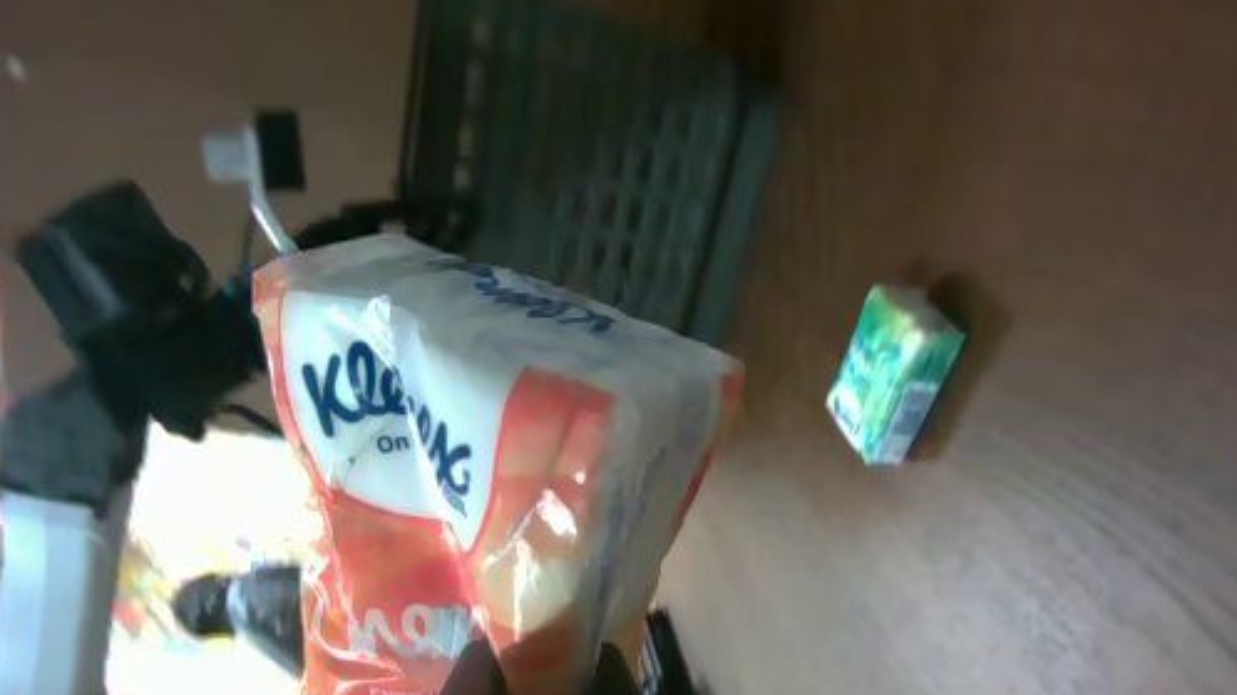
Side to side, the width of the green snack bag is about 47 millimeters.
Physically, the green snack bag is about 80 millimeters in length.
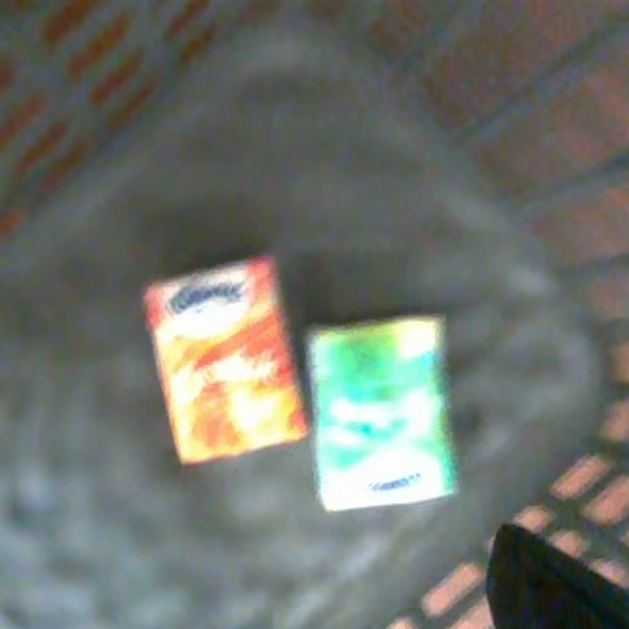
Side to side, the width of the snack bag near (211, 310) is about 51 millimeters.
Physically, the snack bag near (211, 310) is about 72 millimeters in length.
